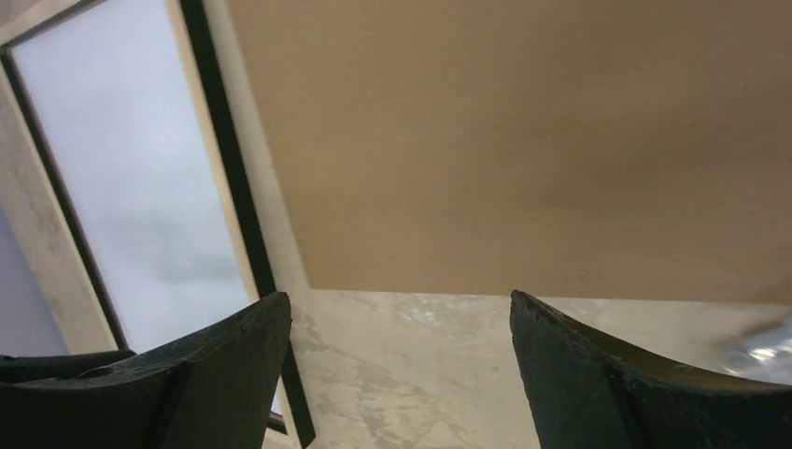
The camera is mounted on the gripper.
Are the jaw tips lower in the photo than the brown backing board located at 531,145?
Yes.

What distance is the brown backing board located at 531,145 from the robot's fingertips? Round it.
About 12 centimeters from the brown backing board located at 531,145.

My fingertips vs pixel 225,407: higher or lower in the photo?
The fingertips are higher in the photo.

